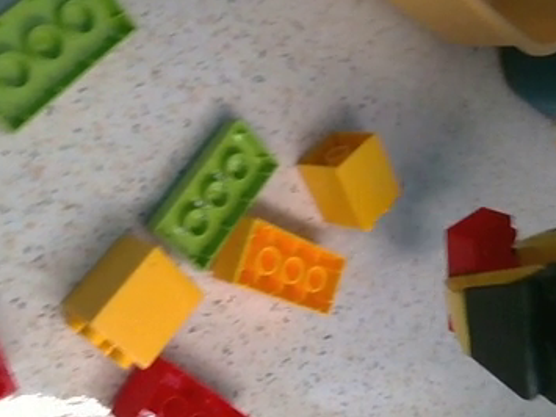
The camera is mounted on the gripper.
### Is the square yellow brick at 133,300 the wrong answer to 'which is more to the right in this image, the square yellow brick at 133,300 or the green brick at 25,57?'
no

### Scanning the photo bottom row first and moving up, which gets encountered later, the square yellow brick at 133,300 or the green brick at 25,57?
the green brick

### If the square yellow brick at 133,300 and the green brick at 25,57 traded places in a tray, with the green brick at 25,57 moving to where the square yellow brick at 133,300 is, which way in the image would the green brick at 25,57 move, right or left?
right

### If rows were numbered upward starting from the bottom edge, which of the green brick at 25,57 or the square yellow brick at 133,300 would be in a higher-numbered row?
the green brick

